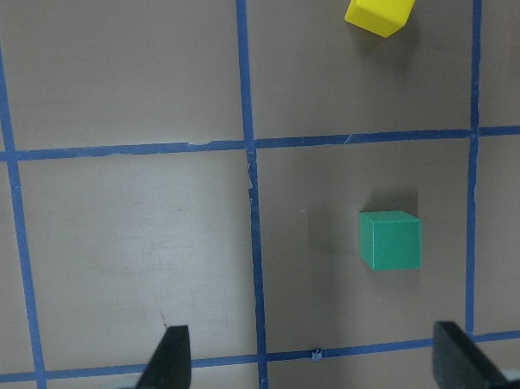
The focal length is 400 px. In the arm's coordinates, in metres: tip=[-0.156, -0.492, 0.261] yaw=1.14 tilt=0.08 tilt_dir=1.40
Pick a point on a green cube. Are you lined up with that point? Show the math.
Green cube: pixel (391, 239)
Going straight down, the gripper lands at: (270, 220)
Gap right in the picture ~ 0.115 m
Gap up in the picture ~ -0.013 m
Picture right, in the arm's axes = (cos(yaw), sin(yaw)) = (cos(1.14), sin(1.14)) = (0.418, 0.909)
Picture up, in the arm's axes = (-sin(yaw), cos(yaw)) = (-0.909, 0.418)
Move = gap right * picture right + gap up * picture up = 0.115 * (0.418, 0.909) + (-0.013) * (-0.909, 0.418) = (0.060, 0.099) m
Goal = tip + move = (-0.156, -0.492) + (0.060, 0.099) = (-0.096, -0.393) m
Length of the move = sqrt(0.060**2 + 0.099**2) = 0.116 m
Lined up (within 0.02 m)? 0.116 >= 0.02, so no
